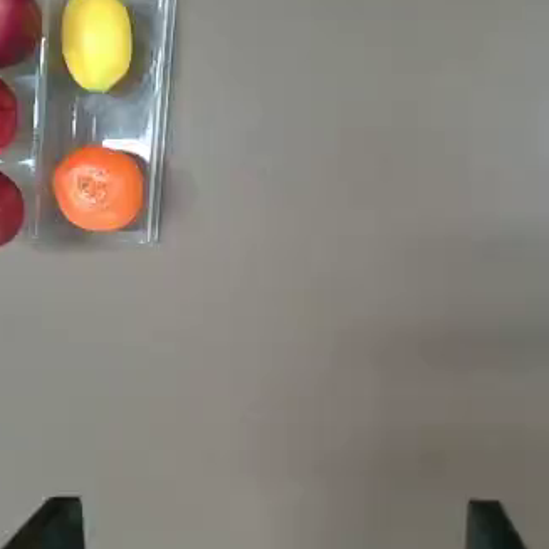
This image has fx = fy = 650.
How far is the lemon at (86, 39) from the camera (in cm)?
51.8
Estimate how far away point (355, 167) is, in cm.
62.8
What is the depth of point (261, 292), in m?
0.648
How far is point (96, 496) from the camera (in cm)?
68.3
